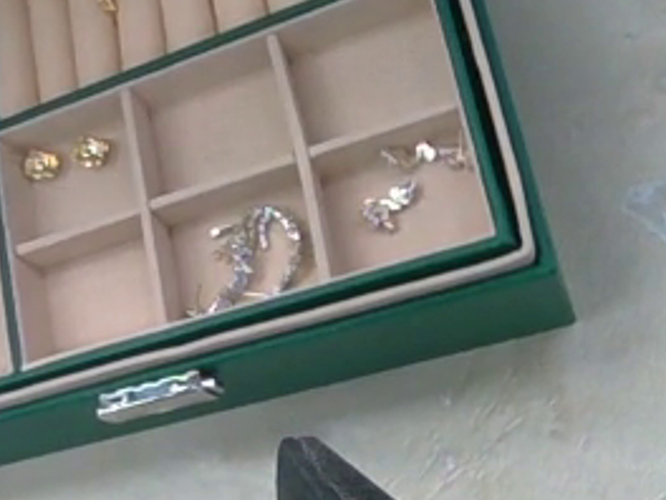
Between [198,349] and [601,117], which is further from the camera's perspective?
[601,117]

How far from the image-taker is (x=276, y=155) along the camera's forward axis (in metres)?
0.337

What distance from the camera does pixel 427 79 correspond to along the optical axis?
12.85 inches

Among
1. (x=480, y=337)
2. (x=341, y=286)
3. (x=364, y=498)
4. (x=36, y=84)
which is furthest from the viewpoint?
(x=36, y=84)

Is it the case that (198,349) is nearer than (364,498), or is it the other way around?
(364,498)

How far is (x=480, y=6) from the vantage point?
31.8 cm

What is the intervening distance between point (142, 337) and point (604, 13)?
0.176 metres

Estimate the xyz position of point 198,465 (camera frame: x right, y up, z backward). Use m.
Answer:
(-0.045, -0.071, -0.359)

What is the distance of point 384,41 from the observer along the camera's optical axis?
33.2 cm

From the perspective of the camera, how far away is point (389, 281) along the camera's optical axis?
0.300m

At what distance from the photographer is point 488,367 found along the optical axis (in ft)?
1.131

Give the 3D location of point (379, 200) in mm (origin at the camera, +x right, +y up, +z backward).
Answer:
(12, 14, -322)

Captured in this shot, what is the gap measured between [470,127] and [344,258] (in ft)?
0.162

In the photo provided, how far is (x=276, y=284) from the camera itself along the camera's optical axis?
323 mm

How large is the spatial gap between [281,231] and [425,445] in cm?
7.9

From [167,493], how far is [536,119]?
16.7cm

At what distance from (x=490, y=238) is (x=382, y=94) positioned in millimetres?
61

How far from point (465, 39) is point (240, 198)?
0.076 m

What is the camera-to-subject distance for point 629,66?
0.362 meters

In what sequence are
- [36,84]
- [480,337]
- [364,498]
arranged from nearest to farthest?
[364,498]
[480,337]
[36,84]

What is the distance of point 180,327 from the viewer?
1.017 feet

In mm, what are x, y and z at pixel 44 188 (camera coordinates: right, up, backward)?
(-96, 21, -355)
